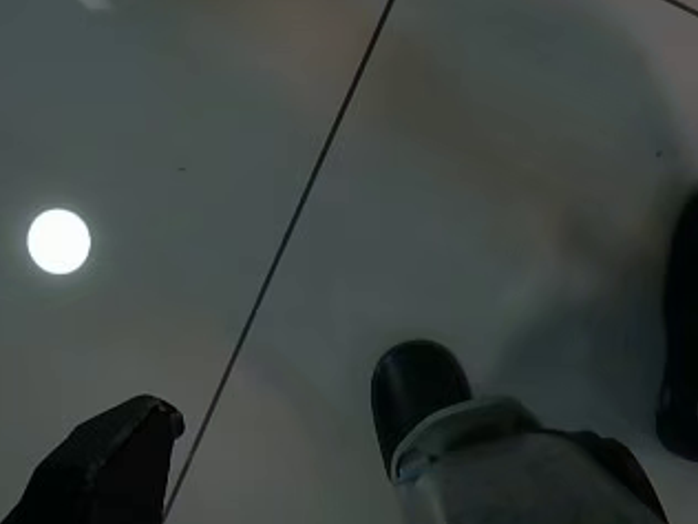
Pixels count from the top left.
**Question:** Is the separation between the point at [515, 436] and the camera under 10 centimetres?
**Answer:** Nope.

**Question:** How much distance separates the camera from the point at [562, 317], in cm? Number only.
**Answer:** 64.6

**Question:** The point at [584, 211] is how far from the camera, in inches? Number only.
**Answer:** 25.2

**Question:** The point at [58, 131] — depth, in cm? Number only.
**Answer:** 62.4

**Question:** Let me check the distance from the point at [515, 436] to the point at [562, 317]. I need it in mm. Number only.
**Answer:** 381

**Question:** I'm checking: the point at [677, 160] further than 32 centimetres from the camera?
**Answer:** Yep.

